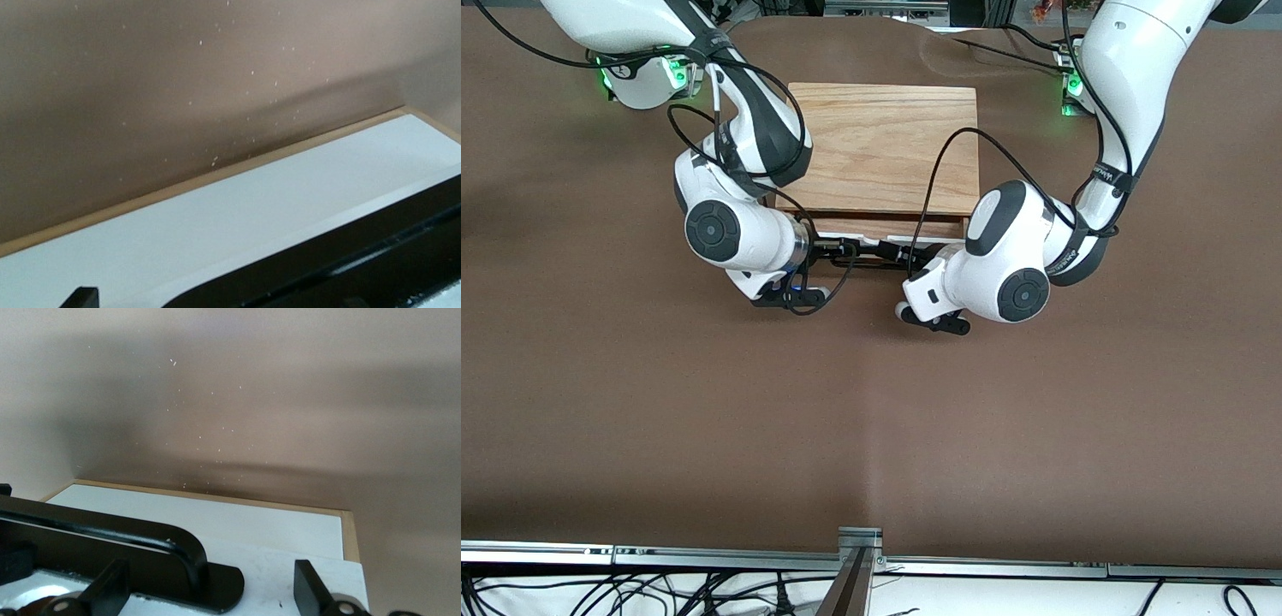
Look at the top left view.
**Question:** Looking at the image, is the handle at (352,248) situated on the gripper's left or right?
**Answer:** Right for the handle at (352,248).

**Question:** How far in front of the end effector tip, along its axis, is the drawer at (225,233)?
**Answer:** Still 9.7 cm.

